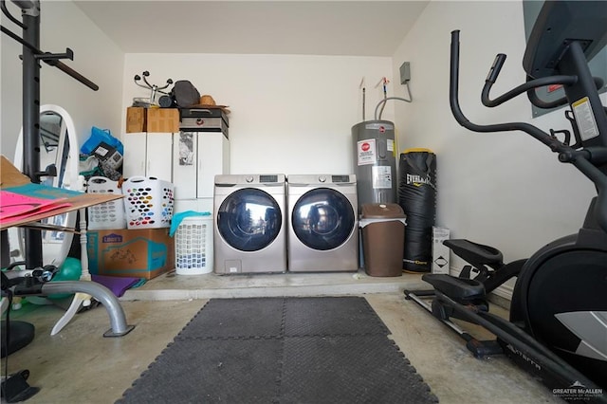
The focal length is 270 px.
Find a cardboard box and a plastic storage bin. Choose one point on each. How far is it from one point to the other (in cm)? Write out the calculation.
Cardboard box: at (131, 252), depth ≈ 236.9 cm
Plastic storage bin: at (383, 238), depth ≈ 241.0 cm
Gap across the image ≈ 225.4 cm
Depth gap = 241.0 − 236.9 = 4.1 cm
Straight-line distance = √(gap across the image² + depth gap²) = √(225.4² + 4.1²) = 225.4 cm
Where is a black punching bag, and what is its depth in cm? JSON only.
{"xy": [417, 207], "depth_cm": 251.8}
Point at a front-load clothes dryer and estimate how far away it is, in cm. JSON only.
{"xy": [249, 224], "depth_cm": 260.3}
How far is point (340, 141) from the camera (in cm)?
362.1
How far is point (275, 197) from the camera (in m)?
2.612
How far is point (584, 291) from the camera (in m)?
1.204
